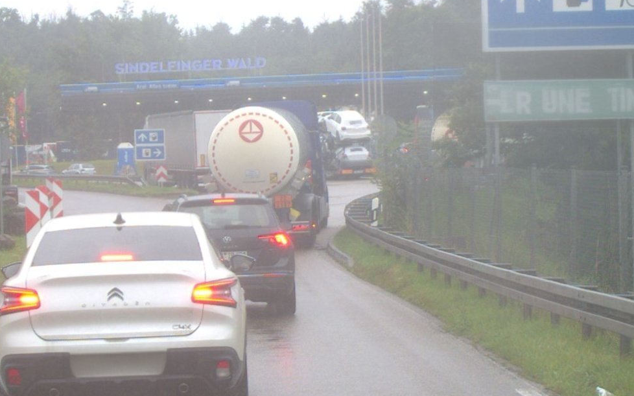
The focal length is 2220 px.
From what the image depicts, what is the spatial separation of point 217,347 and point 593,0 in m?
20.7

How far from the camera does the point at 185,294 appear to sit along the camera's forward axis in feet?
47.5

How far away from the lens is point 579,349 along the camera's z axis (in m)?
21.2

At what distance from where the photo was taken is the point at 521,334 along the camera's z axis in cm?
2361

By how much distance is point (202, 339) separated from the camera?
568 inches

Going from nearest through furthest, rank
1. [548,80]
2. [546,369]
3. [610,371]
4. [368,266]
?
[610,371]
[546,369]
[548,80]
[368,266]

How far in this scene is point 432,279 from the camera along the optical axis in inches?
1370

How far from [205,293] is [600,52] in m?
20.4

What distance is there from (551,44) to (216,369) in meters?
20.4

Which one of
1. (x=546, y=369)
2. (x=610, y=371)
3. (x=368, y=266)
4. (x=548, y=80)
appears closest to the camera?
(x=610, y=371)

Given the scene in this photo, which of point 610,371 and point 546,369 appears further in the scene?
point 546,369

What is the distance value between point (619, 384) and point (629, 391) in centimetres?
52

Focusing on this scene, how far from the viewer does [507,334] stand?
24.0m

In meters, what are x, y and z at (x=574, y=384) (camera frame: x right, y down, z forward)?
(2.11, 1.51, 18.25)

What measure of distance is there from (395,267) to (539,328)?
52.1 ft

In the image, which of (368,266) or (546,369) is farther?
(368,266)

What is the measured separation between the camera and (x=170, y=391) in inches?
566

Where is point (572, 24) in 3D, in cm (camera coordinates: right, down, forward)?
(388, -263, 3407)

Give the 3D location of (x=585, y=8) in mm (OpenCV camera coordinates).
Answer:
(4090, -2861, 34077)

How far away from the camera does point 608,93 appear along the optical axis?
112 ft

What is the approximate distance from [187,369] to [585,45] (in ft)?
67.4

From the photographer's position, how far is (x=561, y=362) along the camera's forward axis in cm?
2023

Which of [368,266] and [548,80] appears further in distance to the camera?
[368,266]
